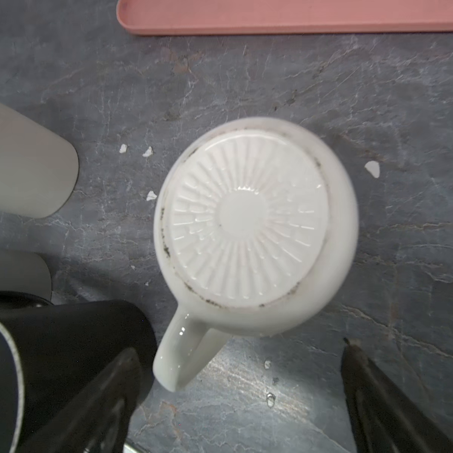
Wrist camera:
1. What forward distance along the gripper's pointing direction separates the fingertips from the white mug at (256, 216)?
About 32 mm, forward only.
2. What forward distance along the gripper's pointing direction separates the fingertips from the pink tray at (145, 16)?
About 273 mm, forward only.
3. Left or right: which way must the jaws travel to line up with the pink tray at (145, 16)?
The answer is left.
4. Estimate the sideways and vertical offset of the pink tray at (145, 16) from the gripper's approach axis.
Move the gripper 97 mm left and 144 mm up.
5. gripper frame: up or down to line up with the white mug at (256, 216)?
In the gripper's own frame, the vertical direction toward the white mug at (256, 216) is up.
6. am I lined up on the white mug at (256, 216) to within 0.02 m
No
